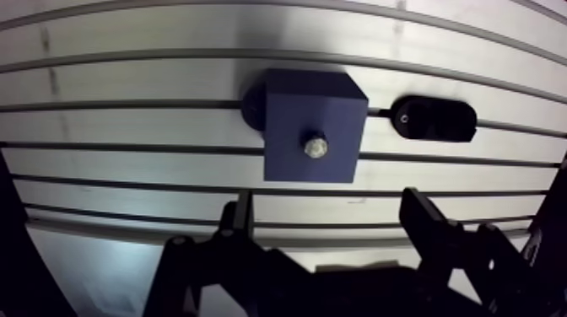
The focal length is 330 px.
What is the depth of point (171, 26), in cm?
25.9
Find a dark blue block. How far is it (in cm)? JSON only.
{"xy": [315, 99], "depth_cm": 22.7}
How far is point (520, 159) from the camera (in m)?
0.338
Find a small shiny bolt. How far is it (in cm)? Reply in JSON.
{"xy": [315, 148], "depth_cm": 23.6}
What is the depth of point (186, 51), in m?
0.278
